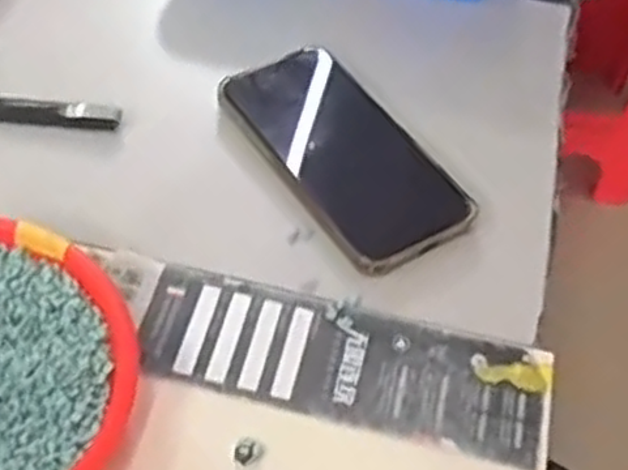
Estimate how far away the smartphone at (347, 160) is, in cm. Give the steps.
Edges: (255, 68), (431, 249)
True span across the line of sight: about 14.8 cm
Span in the image = sqrt((431 - 255)^2 + (249 - 68)^2) = 252 px
Focal length: about 860 px
Distance from the camera = focal length * true span / span in the image = 860 * 14.8 / 252 = 50.5 cm
